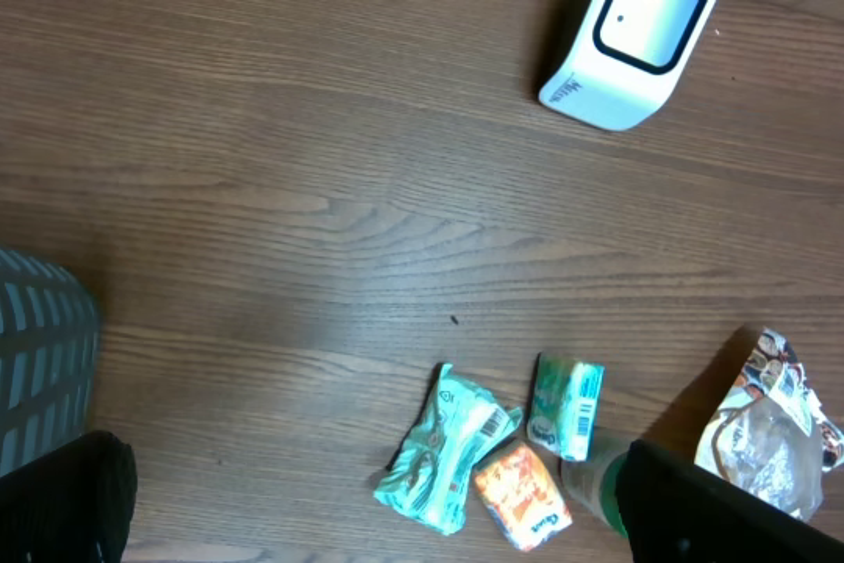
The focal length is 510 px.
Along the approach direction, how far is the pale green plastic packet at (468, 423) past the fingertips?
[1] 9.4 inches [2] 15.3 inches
1
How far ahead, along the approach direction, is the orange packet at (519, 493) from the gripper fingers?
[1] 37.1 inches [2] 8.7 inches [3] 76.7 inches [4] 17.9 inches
2
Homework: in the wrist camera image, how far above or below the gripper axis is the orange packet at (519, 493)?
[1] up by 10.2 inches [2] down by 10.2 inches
2
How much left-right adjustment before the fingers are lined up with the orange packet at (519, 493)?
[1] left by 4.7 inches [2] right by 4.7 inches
2
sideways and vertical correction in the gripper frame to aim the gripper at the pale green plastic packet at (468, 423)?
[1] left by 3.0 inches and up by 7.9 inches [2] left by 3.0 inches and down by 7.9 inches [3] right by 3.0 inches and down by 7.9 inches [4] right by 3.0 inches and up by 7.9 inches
3
